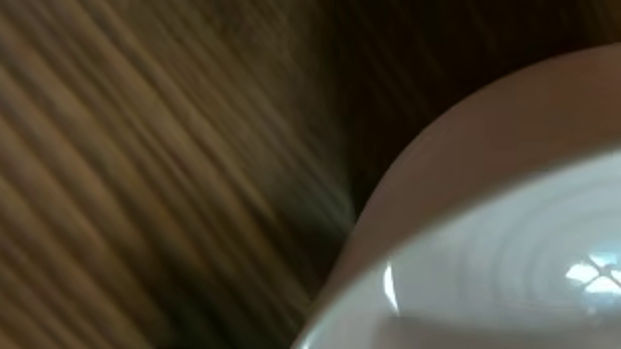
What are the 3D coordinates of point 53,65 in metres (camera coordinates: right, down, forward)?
(-0.043, -0.019, 0.120)

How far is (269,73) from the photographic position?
115 millimetres

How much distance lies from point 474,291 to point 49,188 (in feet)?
0.28

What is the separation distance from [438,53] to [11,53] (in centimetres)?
7.3

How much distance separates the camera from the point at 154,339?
15.4 cm

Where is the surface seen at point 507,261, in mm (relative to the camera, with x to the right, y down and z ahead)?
(37, 16, 119)

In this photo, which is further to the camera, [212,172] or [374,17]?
[212,172]

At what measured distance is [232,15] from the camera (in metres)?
0.11

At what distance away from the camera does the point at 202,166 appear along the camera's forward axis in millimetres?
127

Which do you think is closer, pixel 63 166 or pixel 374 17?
pixel 374 17

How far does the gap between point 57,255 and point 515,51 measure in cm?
10.0

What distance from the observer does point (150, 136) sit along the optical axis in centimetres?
12.5

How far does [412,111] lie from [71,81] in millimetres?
60

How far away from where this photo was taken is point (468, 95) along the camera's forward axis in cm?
11.1

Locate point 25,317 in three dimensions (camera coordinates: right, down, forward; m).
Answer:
(-0.061, 0.031, 0.155)

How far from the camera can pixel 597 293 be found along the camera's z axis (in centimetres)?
12.1

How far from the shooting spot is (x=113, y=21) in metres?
0.11

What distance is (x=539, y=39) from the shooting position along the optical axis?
0.10 meters

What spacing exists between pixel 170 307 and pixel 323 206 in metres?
0.04

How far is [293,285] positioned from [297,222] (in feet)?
0.05
